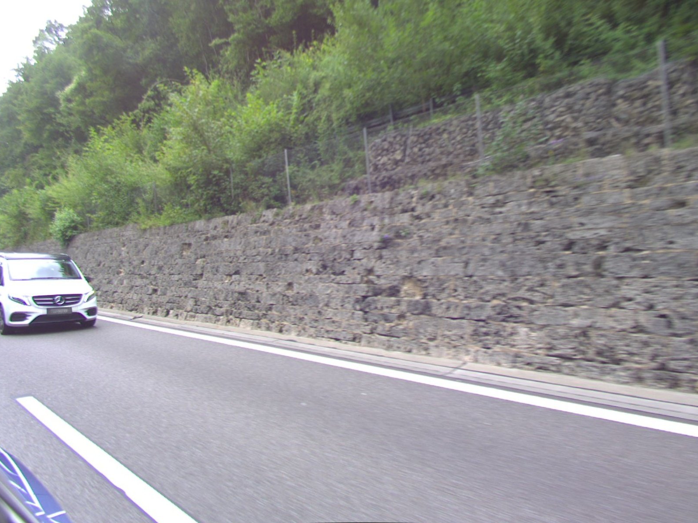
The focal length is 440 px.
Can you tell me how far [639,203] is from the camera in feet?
17.0

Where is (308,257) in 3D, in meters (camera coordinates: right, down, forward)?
(-0.84, -0.09, 9.18)

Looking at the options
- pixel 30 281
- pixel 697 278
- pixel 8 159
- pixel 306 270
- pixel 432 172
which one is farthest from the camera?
pixel 8 159

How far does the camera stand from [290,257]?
9.66 m

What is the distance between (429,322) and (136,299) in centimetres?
1140

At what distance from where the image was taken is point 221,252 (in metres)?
11.7

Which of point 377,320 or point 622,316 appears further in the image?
point 377,320

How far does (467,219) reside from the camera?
678cm

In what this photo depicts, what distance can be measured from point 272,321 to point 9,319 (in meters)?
7.54

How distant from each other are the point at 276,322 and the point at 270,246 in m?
1.88

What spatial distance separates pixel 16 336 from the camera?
10.2 metres

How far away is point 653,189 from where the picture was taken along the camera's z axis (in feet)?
16.9

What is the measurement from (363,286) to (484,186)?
8.95 ft

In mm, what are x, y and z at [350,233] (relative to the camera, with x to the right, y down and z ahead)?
(39, -538, 8556)

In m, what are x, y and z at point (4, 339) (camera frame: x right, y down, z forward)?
(-7.53, 1.65, 9.84)

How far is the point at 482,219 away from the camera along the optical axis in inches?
260

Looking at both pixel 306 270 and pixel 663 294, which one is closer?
pixel 663 294

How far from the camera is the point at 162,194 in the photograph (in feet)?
53.4

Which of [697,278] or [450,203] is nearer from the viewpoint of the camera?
[697,278]

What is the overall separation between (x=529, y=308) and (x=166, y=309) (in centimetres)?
1066

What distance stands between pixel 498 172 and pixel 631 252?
2.23 m

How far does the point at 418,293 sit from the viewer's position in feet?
23.6

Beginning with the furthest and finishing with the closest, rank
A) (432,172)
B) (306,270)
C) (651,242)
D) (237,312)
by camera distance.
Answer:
1. (237,312)
2. (306,270)
3. (432,172)
4. (651,242)
